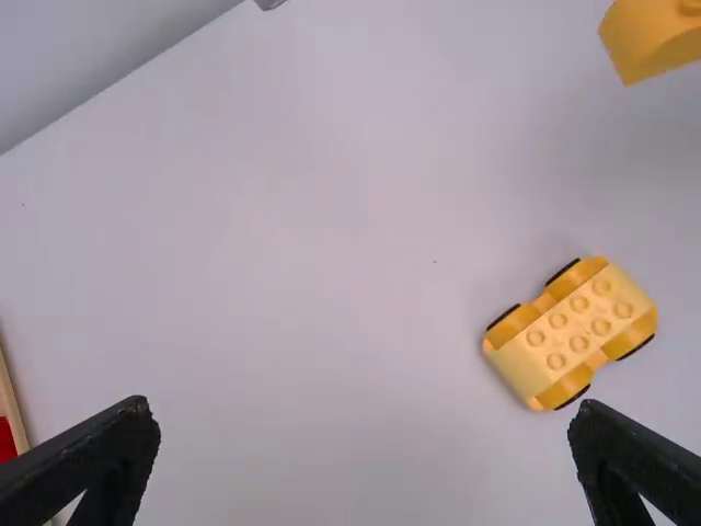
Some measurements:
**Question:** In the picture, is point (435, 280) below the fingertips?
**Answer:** no

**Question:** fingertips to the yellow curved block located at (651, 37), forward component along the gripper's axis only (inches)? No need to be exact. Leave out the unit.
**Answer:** 4

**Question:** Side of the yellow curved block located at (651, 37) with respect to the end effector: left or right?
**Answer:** right

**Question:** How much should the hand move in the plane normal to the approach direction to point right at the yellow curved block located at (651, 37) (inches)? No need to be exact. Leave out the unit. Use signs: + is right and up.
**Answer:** 4, 3

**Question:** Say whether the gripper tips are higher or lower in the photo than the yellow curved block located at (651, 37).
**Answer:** lower

